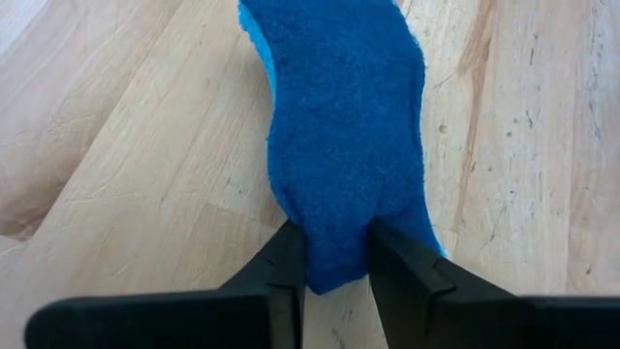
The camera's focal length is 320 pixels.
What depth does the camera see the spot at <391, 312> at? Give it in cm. 8.1 centimeters
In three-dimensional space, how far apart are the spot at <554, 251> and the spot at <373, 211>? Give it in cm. 8.3 centimeters
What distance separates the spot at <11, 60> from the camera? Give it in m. 0.106 meters
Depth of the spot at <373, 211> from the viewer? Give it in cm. 9.9 centimeters
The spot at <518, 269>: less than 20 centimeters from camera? yes
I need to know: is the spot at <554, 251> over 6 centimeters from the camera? yes
